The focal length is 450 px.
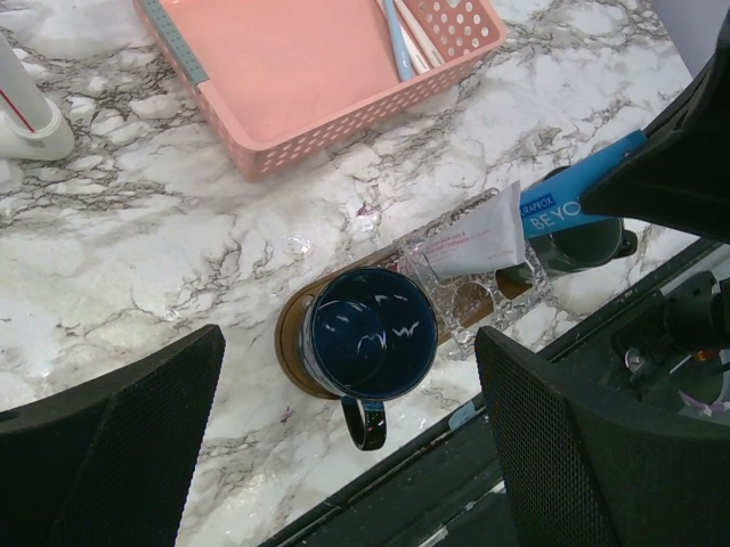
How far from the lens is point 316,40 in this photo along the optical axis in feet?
1.48

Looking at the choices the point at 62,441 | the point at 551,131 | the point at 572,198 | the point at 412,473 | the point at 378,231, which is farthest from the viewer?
the point at 551,131

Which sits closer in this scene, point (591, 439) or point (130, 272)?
point (591, 439)

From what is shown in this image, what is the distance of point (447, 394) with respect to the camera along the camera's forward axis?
16.69 inches

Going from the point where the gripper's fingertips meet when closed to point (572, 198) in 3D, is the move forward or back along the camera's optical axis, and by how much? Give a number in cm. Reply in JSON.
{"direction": "forward", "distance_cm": 10.0}

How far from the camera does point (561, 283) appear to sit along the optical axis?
49.7 centimetres

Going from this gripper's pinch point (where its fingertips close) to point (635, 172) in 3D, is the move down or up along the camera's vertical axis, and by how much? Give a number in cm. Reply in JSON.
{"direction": "up", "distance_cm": 7.0}

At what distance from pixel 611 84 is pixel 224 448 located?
0.64m

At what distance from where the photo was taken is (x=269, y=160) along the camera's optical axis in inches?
14.37

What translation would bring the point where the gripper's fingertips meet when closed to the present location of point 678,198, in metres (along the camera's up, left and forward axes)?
(0.057, -0.153, 0.059)

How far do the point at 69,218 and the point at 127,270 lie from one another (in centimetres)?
6.0

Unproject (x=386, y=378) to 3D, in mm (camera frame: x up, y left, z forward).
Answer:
(-74, -13, 333)

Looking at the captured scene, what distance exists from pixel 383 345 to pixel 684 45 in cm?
68.7

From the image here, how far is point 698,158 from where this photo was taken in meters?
0.19

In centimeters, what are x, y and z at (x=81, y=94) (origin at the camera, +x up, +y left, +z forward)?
(15.5, 24.0, 37.0)

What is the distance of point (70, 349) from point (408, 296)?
255 millimetres

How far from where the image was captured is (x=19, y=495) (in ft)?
0.21

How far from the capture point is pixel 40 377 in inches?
12.63

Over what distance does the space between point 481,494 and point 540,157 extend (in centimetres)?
37.4

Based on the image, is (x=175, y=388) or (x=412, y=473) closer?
(x=175, y=388)

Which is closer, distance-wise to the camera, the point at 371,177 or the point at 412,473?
the point at 412,473

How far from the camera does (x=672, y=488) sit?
54 mm

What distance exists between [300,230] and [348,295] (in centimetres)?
9.7

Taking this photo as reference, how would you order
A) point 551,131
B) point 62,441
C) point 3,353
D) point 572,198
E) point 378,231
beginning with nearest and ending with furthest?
point 62,441 < point 572,198 < point 3,353 < point 378,231 < point 551,131

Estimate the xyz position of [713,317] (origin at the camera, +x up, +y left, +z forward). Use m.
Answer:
(-0.041, -0.367, 0.471)

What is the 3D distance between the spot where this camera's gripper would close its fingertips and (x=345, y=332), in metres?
0.22

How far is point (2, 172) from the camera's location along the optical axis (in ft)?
1.11
